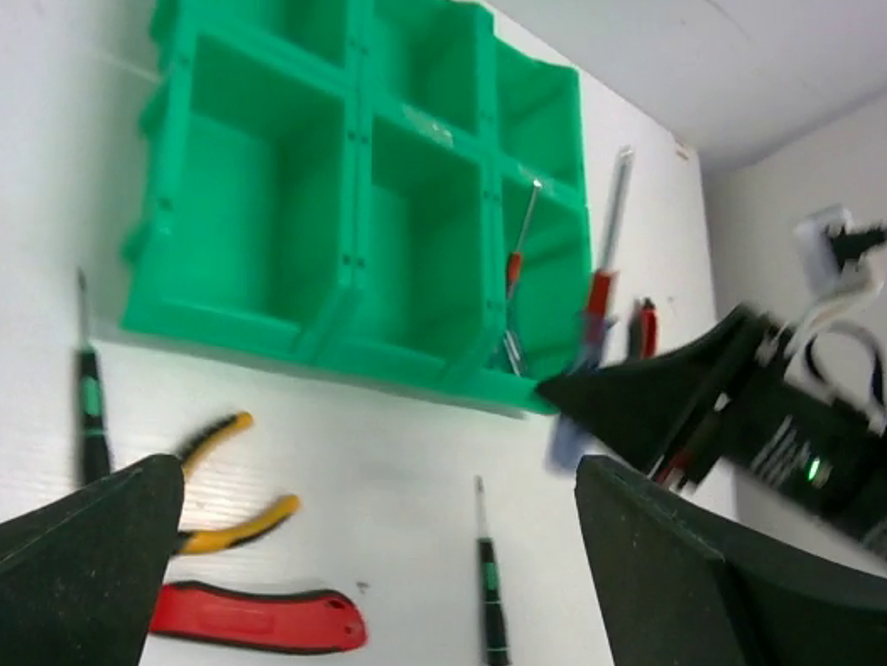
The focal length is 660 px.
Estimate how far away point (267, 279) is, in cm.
45.2
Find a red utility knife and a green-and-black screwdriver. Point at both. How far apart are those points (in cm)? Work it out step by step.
Red utility knife: at (318, 622), depth: about 40.5 cm
Green-and-black screwdriver: at (97, 464), depth: about 35.7 cm
Gap in the image plane: about 15.4 cm
Depth gap = 40.5 - 35.7 = 4.8 cm
Total distance = sqrt(gap in the image plane^2 + depth gap^2) = sqrt(15.4^2 + 4.8^2) = 16.1 cm
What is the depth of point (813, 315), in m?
0.306
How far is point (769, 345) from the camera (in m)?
0.314
